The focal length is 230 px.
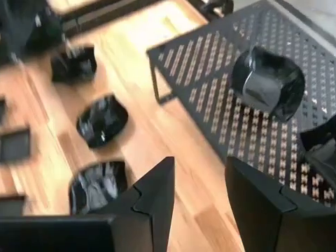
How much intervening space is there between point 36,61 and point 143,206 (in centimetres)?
55.4

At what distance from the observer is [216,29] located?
1.078 feet

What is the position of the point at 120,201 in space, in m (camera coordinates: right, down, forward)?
(-0.013, 0.021, 0.065)

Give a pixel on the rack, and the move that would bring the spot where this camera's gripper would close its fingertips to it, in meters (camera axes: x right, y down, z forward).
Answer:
[214,89], offset (0.041, -0.064, 0.173)

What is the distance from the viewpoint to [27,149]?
40.8 centimetres

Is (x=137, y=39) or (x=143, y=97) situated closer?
(x=143, y=97)

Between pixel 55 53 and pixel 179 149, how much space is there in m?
0.36

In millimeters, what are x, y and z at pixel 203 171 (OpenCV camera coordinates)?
(59, 76, 373)

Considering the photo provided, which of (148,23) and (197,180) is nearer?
(197,180)

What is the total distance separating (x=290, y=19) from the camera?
32.9cm

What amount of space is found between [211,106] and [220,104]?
1.1cm

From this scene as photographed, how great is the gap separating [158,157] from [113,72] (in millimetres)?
212

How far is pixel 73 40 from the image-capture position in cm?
53.0

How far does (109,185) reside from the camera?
1.168 ft

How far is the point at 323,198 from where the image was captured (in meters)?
0.21

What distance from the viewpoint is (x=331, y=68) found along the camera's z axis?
0.29 m

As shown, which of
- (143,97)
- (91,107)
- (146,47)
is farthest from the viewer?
(146,47)

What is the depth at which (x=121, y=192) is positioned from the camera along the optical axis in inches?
13.94
